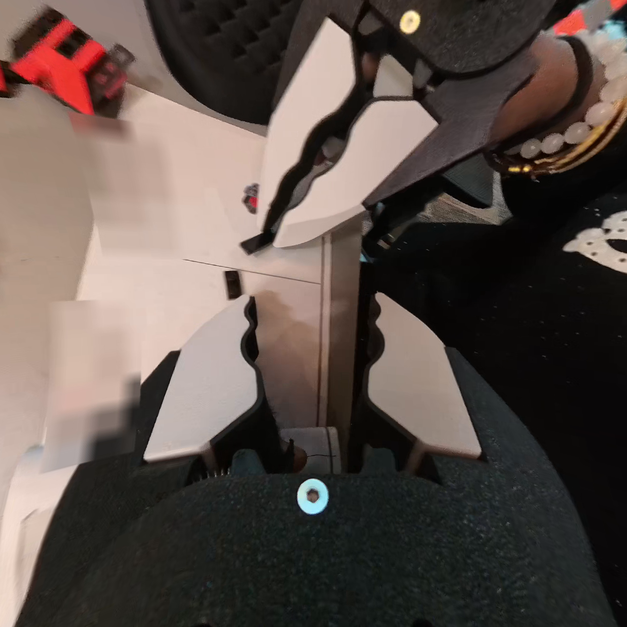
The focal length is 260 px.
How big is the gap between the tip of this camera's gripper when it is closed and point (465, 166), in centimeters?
30.5

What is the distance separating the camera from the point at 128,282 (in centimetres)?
12.8

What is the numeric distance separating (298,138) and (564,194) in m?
0.205

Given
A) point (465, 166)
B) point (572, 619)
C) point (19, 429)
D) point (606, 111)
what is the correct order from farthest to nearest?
point (465, 166), point (606, 111), point (19, 429), point (572, 619)

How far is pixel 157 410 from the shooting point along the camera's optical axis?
7.1 centimetres

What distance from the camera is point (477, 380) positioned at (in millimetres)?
78

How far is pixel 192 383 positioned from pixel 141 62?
18.6cm

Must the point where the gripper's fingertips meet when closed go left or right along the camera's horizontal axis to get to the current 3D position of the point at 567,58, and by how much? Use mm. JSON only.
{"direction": "right", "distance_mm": 117}

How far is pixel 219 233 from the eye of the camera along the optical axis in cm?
15.0

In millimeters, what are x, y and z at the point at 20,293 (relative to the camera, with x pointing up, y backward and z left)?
(9, -113, 125)

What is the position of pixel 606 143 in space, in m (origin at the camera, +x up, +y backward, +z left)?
(0.095, -0.147, -0.164)

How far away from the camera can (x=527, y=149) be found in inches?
6.20

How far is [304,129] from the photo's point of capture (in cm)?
12.3

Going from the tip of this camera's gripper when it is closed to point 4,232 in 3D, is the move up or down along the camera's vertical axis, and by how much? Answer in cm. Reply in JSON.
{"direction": "up", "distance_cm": 2.6}

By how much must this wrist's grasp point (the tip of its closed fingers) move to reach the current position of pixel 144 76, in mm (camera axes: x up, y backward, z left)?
(124, -3, 94)

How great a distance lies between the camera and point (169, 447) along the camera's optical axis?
0.204ft

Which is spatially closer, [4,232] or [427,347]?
[427,347]

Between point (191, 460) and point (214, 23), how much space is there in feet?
0.714

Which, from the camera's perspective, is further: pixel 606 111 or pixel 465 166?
pixel 465 166

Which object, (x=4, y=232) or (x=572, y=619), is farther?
(x=4, y=232)

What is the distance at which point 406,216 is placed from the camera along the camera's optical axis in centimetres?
42.9

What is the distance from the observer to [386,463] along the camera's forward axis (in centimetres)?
5.8

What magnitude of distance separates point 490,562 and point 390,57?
0.558 ft

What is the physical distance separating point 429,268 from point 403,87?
15.1 centimetres

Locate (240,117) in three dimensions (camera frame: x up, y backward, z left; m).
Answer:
(0.123, -0.165, 0.046)

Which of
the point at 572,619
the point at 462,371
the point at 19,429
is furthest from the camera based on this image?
the point at 19,429

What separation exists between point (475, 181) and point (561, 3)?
10.74 inches
